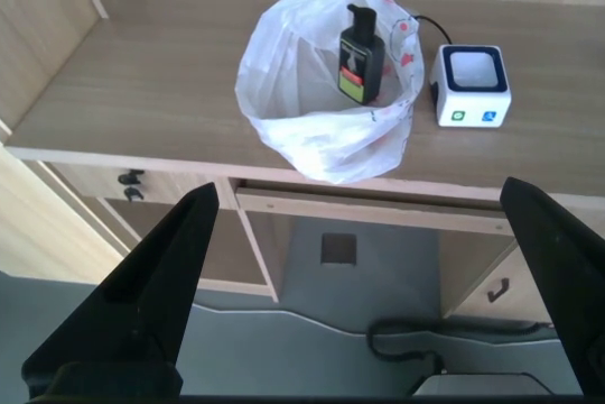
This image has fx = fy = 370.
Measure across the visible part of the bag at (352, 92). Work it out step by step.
True span ≈ 25.9 cm
Opposite edges: (235, 92), (419, 92)
Span in the image = 419 - 235 = 184 px
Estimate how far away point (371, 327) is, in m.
1.10
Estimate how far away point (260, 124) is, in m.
0.45
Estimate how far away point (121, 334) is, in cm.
7.4
